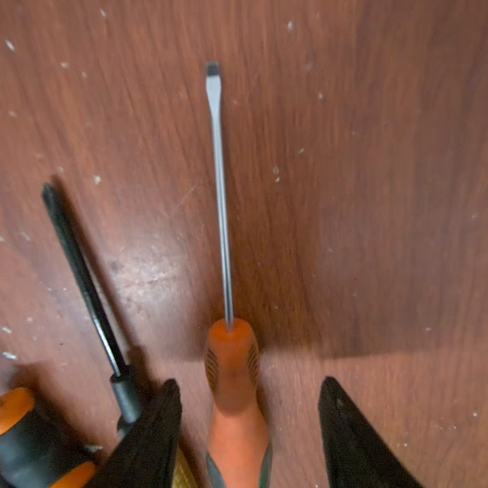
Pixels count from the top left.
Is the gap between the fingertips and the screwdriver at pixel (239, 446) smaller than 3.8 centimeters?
Yes
